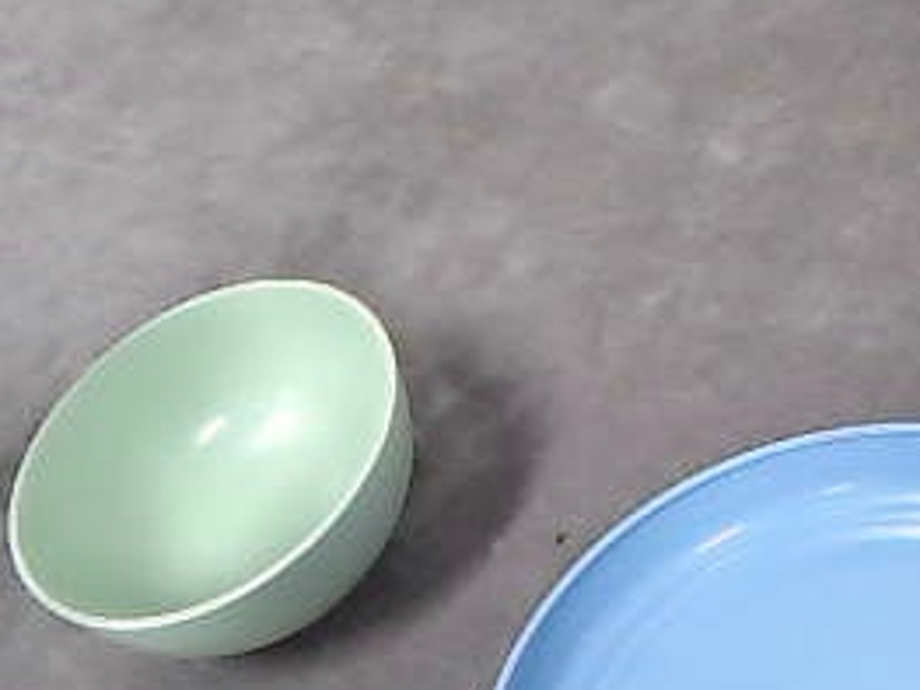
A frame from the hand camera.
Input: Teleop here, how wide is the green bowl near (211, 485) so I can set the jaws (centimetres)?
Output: Approximately 13.2 centimetres.
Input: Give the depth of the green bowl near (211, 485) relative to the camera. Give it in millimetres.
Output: Approximately 549 millimetres.
